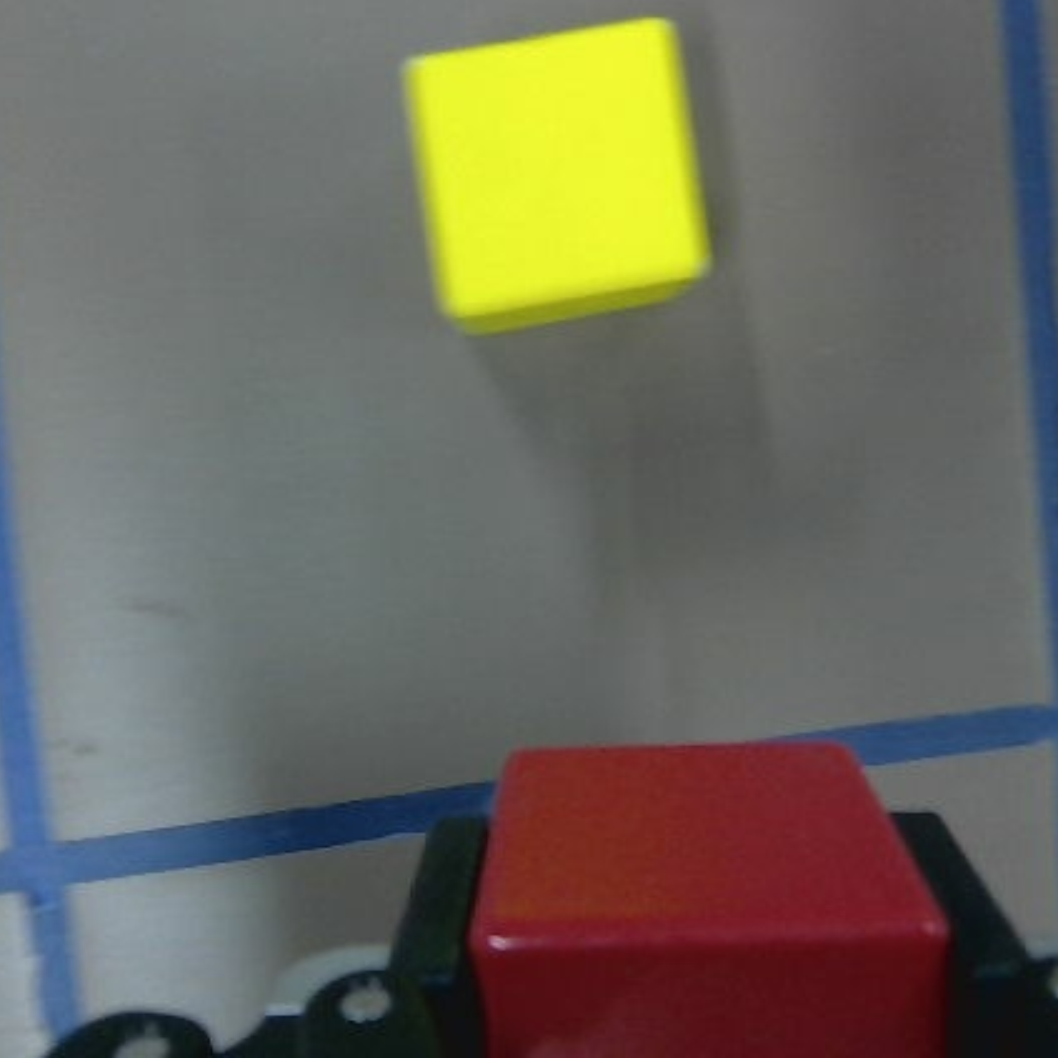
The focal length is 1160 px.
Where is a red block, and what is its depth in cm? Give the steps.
Location: (689, 901)
Edge pixels: (478, 900), (931, 900)
Size in the image = 931 - 478 = 453 px
True size ≈ 4.9 cm
Depth = focal length · true size / size in the image = 1160 · 4.9 / 453 = 12.5 cm
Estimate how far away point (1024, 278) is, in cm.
26.2
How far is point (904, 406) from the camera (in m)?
0.262
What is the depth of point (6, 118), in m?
0.247
